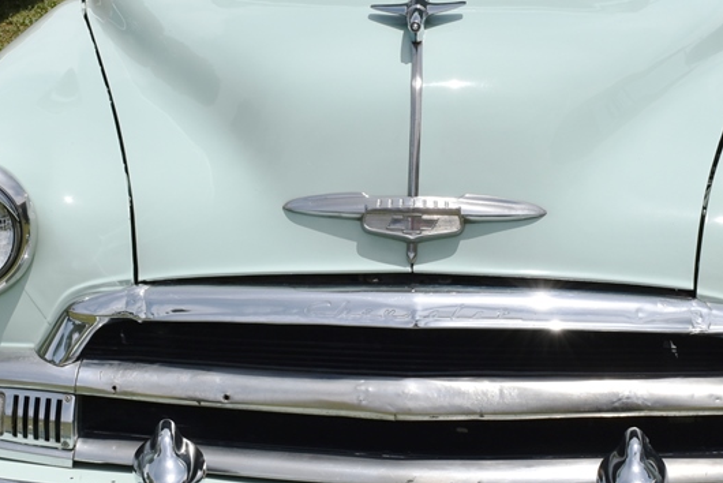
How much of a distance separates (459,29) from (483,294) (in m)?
0.65

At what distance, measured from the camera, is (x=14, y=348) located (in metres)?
2.83

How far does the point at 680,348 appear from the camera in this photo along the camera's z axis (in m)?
2.79

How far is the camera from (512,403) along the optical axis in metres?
2.68

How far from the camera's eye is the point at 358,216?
280 cm

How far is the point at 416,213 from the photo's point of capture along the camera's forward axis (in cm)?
278

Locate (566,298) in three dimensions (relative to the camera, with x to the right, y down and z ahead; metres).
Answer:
(0.36, 0.10, 2.72)

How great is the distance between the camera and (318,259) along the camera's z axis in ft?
9.13

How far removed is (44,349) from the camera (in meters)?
2.81

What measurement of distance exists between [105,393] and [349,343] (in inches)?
17.6

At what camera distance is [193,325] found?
9.18ft

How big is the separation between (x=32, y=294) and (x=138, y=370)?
259 millimetres

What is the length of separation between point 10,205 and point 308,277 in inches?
22.4

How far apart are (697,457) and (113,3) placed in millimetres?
1787

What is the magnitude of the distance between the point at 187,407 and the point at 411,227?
0.52 m

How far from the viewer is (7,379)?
2.79 m

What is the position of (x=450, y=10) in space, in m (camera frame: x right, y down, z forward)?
(0.19, -0.48, 3.19)

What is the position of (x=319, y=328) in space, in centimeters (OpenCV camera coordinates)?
(-8, 16, 279)
